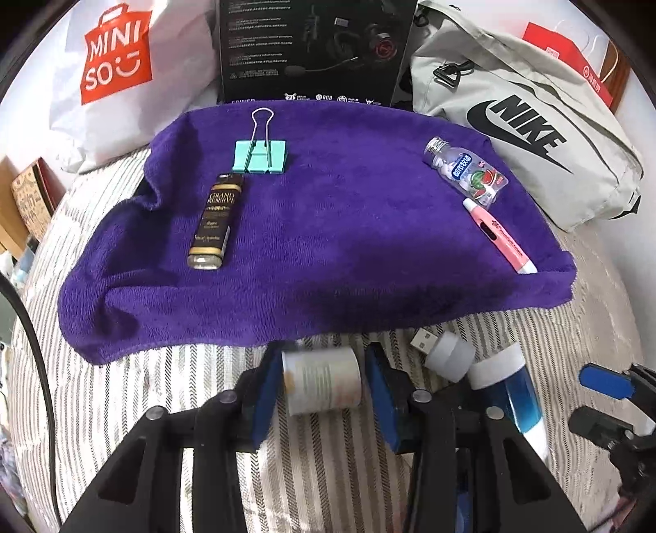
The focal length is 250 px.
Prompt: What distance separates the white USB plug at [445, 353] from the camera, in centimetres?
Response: ~11.2 cm

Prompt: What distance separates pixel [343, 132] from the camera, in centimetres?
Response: ~21.6 cm

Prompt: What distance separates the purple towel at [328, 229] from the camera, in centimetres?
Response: ~16.0 cm

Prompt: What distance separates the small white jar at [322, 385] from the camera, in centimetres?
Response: ~10.1 cm

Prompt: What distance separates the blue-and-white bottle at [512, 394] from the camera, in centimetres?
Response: ~9.4 cm

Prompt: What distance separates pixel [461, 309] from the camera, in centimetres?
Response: ~13.0 cm

